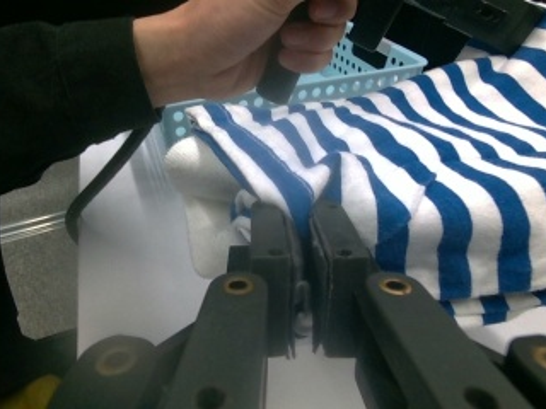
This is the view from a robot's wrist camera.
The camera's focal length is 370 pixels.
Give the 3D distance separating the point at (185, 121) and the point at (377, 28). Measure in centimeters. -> Roughly 18.0 centimeters.
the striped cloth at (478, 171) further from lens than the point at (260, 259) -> Yes.
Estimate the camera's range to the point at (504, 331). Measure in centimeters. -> Roughly 25.1 centimeters.
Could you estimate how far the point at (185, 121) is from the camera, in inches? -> Roughly 12.9 inches.
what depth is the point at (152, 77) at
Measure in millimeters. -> Roughly 221 millimeters.
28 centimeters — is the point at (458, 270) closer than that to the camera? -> Yes.
